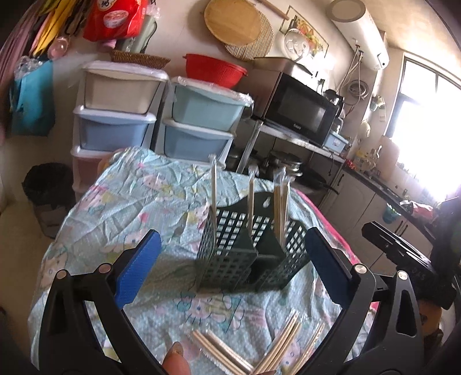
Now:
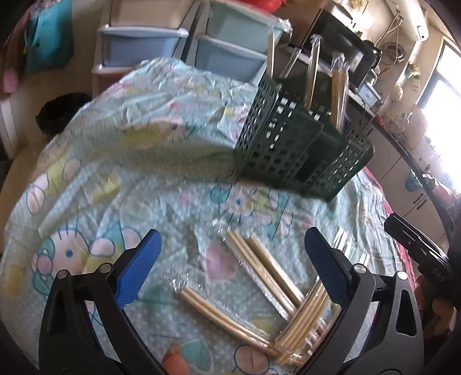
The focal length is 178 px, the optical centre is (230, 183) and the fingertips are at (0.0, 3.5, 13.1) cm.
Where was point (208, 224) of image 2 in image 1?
[177, 326]
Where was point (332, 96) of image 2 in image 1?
[275, 211]
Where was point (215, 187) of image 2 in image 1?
[180, 302]
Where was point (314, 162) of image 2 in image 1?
[259, 270]
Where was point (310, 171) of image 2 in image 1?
[257, 276]
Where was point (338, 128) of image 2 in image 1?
[281, 237]
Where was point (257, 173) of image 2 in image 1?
[213, 283]
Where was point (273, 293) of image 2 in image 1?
[228, 367]
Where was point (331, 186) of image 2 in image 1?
[284, 275]
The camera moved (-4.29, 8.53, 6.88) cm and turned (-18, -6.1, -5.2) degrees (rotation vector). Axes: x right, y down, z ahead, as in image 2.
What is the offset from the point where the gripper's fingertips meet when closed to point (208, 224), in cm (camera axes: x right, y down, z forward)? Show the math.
Same point in image 1: (177, 326)
Lens distortion: too large to triangulate
Estimated depth ~ 16.4 cm
Right of the camera = (x - centre x) * depth / focal length = (208 - 230) * 16.4 / 178 = -2.0 cm
Down from the camera = (y - centre y) * depth / focal length = (224 - 183) * 16.4 / 178 = 3.8 cm
From the fingertips = (right, down, depth) - fingertips = (-2.0, 3.8, 16.4) - (0.0, 3.5, 13.1) = (-2.0, 0.3, 3.3) cm
Between the fingers? no
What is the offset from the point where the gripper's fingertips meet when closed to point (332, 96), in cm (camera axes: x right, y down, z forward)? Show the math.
Same point in image 1: (275, 211)
Lens distortion: too large to triangulate
Estimated depth ~ 19.5 cm
Right of the camera ~ 14.2 cm
Down from the camera ~ -12.0 cm
From the fingertips = (right, down, depth) - fingertips = (14.2, -12.0, 19.5) - (0.0, 3.5, 13.1) = (14.2, -15.5, 6.4) cm
Between the fingers? no
